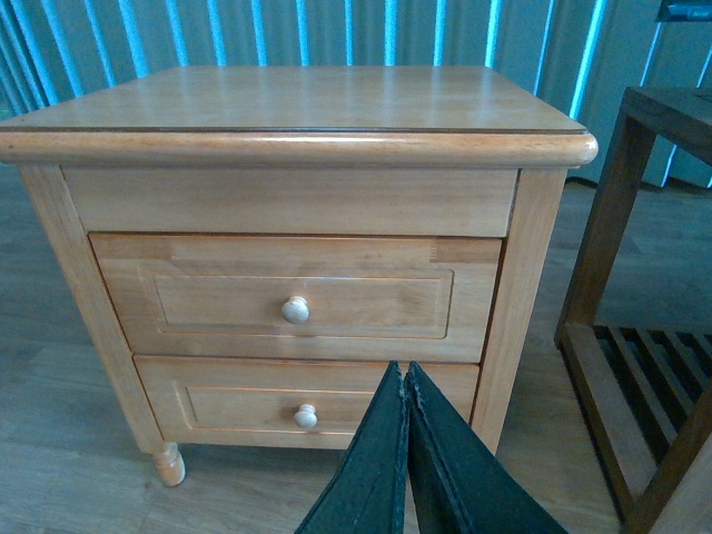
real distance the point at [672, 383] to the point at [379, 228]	24.0 in
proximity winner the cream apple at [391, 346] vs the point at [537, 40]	not in frame
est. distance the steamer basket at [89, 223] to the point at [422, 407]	not in this picture
